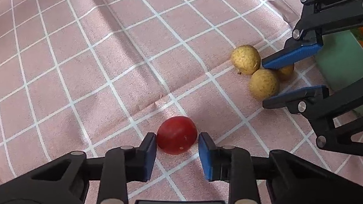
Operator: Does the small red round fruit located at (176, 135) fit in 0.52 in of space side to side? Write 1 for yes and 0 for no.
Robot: 0
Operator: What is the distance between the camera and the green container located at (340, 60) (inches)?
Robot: About 6.0 in.
